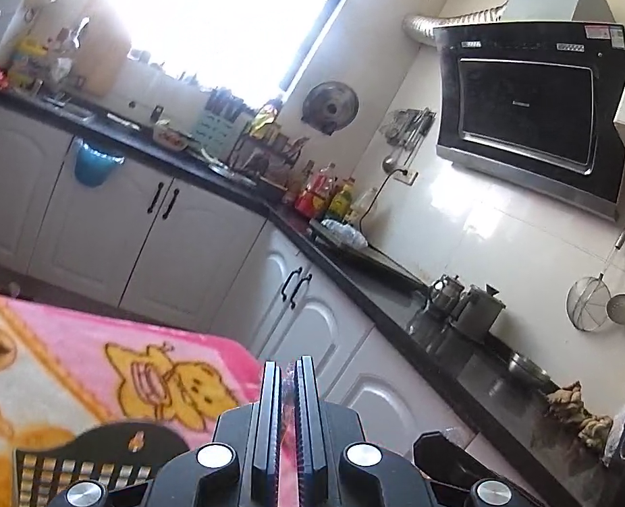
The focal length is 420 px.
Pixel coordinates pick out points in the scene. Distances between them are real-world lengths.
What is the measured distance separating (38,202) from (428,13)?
7.651ft

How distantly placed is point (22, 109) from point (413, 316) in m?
1.456

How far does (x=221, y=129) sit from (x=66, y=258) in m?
0.986

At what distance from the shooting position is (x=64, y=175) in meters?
1.273

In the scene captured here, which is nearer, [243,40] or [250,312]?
[250,312]

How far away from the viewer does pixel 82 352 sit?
497mm

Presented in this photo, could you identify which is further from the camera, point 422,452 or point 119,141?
point 119,141

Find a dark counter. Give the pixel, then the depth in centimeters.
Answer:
(389, 313), 95.0 centimeters

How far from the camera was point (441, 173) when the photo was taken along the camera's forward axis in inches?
69.79

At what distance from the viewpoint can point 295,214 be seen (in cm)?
179.8

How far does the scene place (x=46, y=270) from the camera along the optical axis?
4.505 ft

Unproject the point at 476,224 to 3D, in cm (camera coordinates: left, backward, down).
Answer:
(-63.3, -152.3, -11.9)

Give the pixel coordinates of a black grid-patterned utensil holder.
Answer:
(78, 468)

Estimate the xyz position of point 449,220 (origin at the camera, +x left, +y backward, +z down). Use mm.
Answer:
(-561, -1646, -138)

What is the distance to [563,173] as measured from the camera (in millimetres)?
1151

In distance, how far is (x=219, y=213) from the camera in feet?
5.157

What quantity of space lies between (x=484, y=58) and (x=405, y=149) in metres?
0.741

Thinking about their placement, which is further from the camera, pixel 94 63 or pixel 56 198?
pixel 94 63

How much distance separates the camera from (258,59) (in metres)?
2.036
